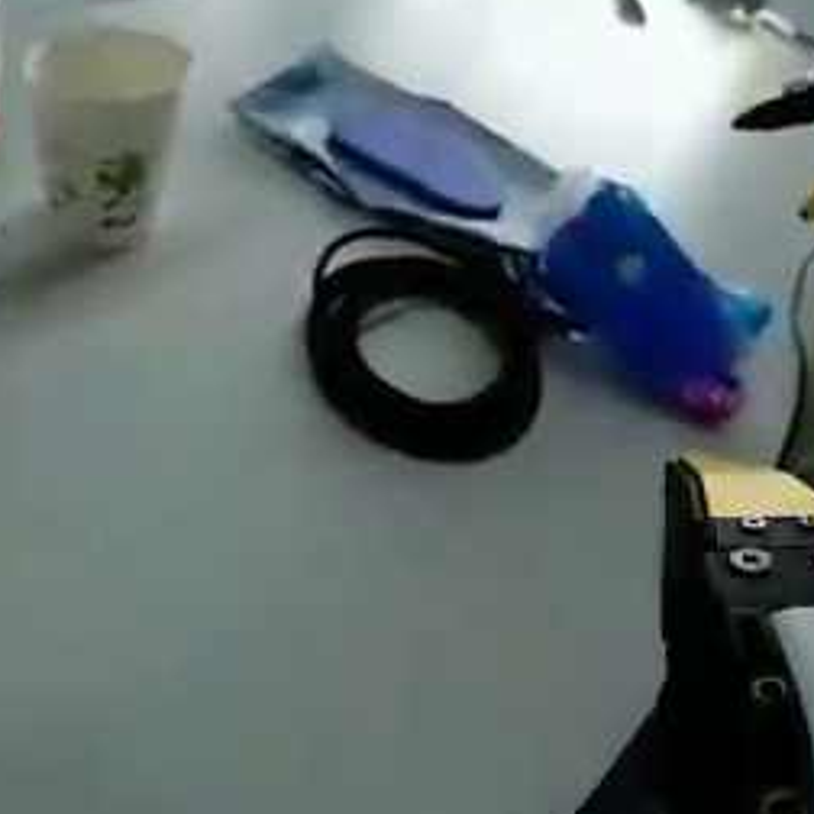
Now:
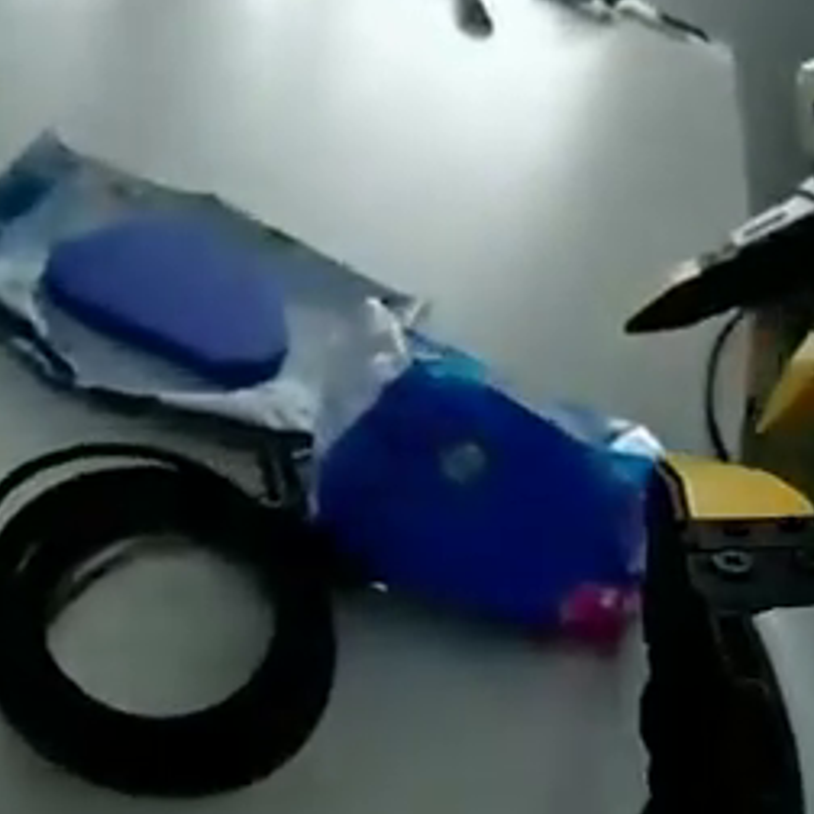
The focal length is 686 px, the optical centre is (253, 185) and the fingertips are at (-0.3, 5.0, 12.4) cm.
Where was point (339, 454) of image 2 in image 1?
[549, 248]
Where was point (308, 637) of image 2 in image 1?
[522, 374]
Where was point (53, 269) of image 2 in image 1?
[335, 133]
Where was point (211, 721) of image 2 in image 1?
[465, 406]
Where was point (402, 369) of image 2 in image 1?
[596, 191]
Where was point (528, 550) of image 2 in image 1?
[668, 339]
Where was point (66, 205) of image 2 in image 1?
[340, 93]
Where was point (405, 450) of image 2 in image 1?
[592, 254]
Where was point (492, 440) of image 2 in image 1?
[650, 257]
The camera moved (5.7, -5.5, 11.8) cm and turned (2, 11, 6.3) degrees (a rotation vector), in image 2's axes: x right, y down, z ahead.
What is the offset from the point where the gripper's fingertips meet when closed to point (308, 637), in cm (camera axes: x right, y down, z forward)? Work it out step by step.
Same point in image 1: (522, 374)
Lens distortion: too large to triangulate
Depth ~ 16.9 cm
Right of the camera ~ 1.6 cm
Down from the camera ~ 13.2 cm
Offset = (right, down, depth) - fingertips = (1.6, 13.2, 16.9) - (-0.3, 5.0, 12.4) = (1.9, 8.2, 4.5) cm
Would closing now pinch that exact spot? no
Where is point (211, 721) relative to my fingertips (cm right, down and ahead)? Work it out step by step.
Same point in image 1: (465, 406)
Lens distortion: too large to triangulate
Depth ~ 14.3 cm
Right of the camera ~ -1.1 cm
Down from the camera ~ 14.4 cm
Offset = (right, down, depth) - fingertips = (-1.1, 14.4, 14.3) - (-0.3, 5.0, 12.4) = (-0.8, 9.4, 1.9) cm
Would closing now pinch that exact spot? no
